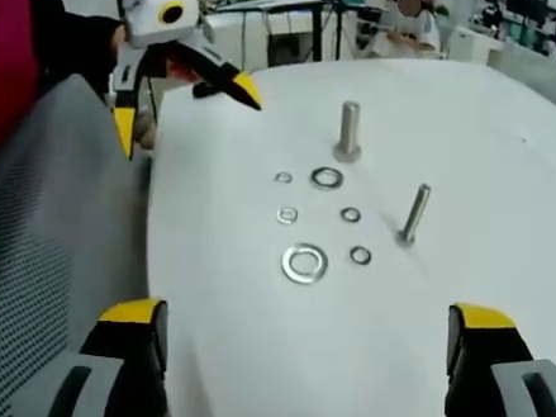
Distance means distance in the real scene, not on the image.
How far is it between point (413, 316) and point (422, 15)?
2.215 m

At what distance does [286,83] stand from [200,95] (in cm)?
17.5

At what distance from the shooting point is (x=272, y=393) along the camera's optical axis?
140 millimetres

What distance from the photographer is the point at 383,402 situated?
127mm

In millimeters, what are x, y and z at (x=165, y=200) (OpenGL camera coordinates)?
(-122, 7, -274)

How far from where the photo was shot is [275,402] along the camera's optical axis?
136 millimetres

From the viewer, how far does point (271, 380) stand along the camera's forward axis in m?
0.146

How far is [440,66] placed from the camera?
631mm

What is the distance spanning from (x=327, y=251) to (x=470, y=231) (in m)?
0.145

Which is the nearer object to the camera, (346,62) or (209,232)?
(209,232)

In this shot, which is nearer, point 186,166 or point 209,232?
point 209,232

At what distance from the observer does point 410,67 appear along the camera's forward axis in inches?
23.52

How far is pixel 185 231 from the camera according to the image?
0.241m

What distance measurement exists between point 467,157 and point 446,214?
0.436ft

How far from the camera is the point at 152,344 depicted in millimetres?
66

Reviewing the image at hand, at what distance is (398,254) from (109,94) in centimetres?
29.7

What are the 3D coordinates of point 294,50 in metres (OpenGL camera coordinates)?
(0.122, 1.327, -1.979)

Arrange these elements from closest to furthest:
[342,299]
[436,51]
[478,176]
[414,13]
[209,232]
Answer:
[342,299] → [209,232] → [478,176] → [414,13] → [436,51]

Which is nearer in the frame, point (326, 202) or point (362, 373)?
point (362, 373)

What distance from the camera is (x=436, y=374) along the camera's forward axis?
5.18 inches

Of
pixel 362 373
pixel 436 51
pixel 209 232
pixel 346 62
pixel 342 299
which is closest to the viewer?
pixel 362 373

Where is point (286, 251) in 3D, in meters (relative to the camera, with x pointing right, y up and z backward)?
(0.007, -0.035, -0.219)

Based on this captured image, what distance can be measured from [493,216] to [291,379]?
25.3cm
